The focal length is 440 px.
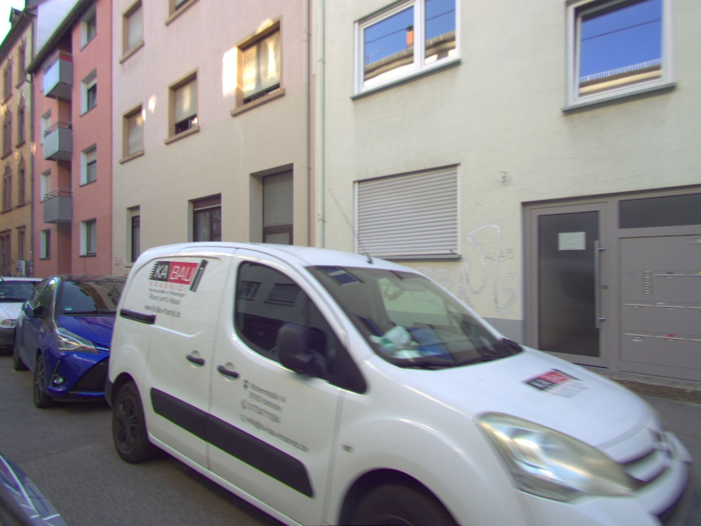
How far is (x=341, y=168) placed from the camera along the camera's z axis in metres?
7.76

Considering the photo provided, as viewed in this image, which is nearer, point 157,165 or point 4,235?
point 157,165

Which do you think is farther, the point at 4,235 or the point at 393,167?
the point at 4,235

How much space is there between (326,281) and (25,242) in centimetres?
2768

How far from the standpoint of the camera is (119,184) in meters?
15.0

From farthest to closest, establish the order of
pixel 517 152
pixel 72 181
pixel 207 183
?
pixel 72 181 → pixel 207 183 → pixel 517 152

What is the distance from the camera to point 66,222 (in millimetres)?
19549

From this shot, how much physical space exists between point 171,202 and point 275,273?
10800mm

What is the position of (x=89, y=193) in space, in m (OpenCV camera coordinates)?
(-9.85, -2.58, 16.85)

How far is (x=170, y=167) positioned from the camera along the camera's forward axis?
12.3 metres

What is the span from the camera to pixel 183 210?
38.6 feet

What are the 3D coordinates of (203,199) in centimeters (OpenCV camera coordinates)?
(-374, -158, 1134)

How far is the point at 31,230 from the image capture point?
22.6 meters

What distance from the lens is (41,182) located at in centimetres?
2190

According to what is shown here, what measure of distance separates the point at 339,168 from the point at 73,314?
4.57 meters

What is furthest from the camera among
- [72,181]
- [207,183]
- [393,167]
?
[72,181]

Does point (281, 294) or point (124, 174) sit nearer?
point (281, 294)

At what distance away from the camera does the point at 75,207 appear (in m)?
18.0

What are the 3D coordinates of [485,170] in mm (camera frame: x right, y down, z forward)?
(1855, -1227, 5928)

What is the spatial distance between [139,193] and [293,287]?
1234cm

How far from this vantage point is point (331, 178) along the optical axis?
793cm

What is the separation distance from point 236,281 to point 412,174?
4.57 m

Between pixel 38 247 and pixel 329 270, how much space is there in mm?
24730
